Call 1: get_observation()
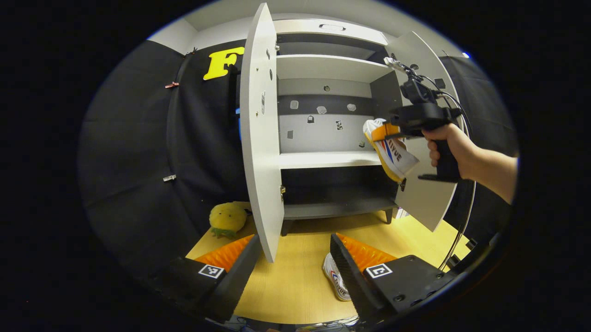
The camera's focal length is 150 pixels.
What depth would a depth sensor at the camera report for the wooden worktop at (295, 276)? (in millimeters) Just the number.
328

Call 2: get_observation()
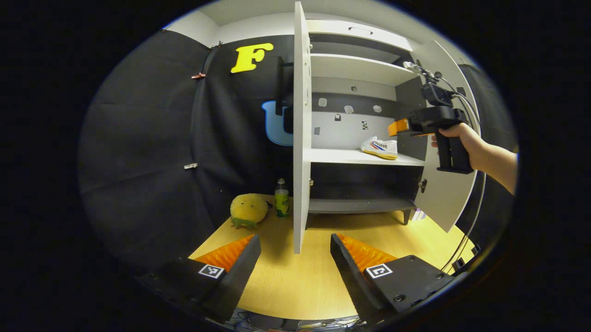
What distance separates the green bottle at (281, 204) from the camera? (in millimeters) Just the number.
631

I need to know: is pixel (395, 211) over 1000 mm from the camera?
Nope.

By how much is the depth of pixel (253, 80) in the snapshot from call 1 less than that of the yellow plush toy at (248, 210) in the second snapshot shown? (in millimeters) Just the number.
374

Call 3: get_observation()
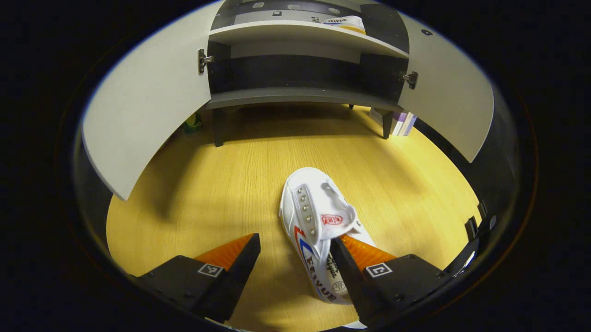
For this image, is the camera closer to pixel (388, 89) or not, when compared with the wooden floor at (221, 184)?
Nope.

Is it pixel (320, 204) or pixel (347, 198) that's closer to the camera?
pixel (320, 204)

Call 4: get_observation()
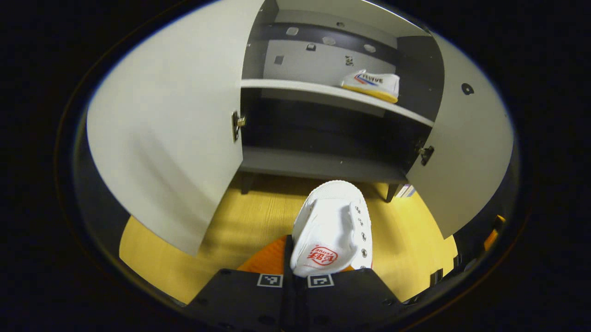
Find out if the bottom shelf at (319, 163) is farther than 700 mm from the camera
Nope.

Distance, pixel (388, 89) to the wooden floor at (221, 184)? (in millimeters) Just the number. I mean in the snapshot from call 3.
511

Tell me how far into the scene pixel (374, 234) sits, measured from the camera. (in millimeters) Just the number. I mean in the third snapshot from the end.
479

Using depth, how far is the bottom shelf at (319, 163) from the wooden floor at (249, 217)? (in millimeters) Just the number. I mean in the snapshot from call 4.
229

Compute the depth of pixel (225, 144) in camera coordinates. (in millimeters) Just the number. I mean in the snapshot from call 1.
785

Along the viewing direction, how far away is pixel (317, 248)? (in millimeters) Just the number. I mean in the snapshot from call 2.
437

